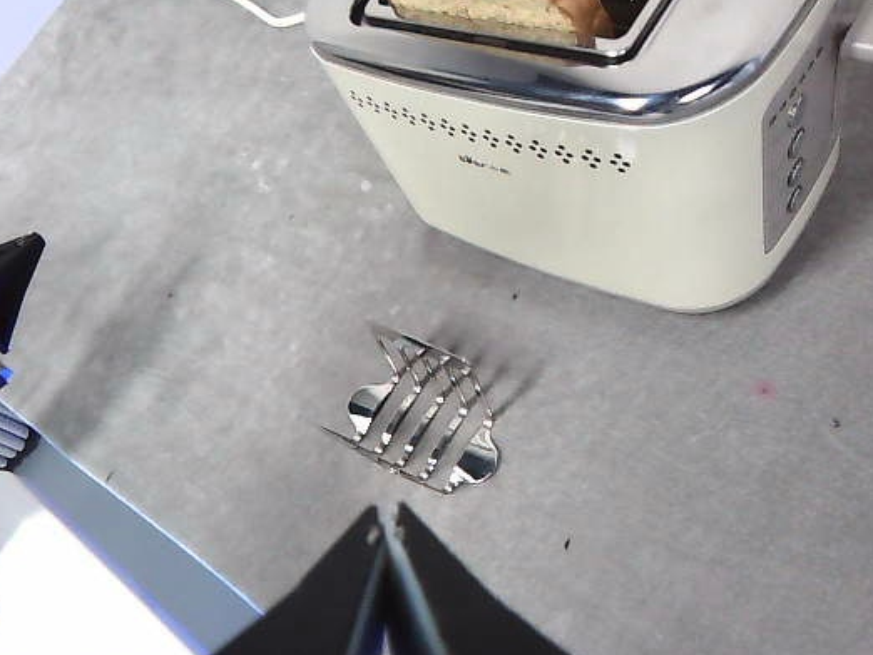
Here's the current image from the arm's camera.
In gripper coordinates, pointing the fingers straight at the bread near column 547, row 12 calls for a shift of 6.5 cm right and 10.0 cm up.
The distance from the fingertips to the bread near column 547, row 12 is 27.0 cm.
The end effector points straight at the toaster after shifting 10.9 cm right and 4.1 cm up.
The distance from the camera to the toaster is 31.4 cm.
